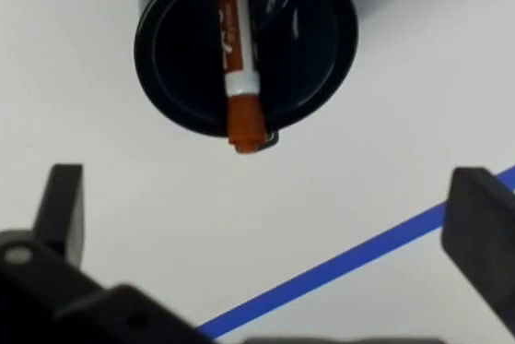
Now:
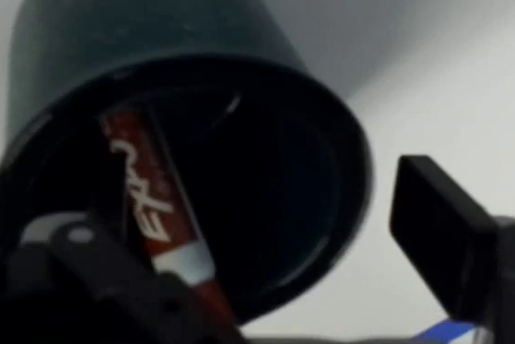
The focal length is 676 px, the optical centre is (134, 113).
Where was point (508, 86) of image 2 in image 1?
[466, 25]
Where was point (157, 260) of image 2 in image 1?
[219, 72]
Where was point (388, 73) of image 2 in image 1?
[380, 6]
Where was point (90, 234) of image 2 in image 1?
on the gripper
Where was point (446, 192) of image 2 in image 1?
on the gripper
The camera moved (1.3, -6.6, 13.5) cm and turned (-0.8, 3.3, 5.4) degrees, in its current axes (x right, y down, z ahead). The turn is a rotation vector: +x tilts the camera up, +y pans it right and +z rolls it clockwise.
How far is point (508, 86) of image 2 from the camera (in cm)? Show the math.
In image 1: (466, 25)
Lens distortion: small
Corrected for the turn = (466, 25) rotated by (0.8, -3.3, -5.4) degrees = (410, -11)
Parallax in x = 410 - 508 = -98 px
Pixels from centre = 410 - 134 = 276 px
Depth = (focal length * move right - pixels from centre * move ahead) / parallax = (676 * 1.3 - 276 * 13.5) / (-98) = (878.8 - 3726) / (-98) = -2847.2 / (-98) = 29.1 cm
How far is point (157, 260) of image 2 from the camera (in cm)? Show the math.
In image 1: (219, 72)
Lens distortion: small
Corrected for the turn = (219, 72) rotated by (0.8, -3.3, -5.4) degrees = (175, 57)
Parallax in y = 57 - 260 = -203 px
Pixels from centre = 57 - 113 = -56 px
Depth = (focal length * move down - pixels from centre * move ahead) / parallax = (676 * (-6.6) - (-56) * 13.5) / (-203) = (-4461.6 - (-756)) / (-203) = -3705.6 / (-203) = 18.3 cm
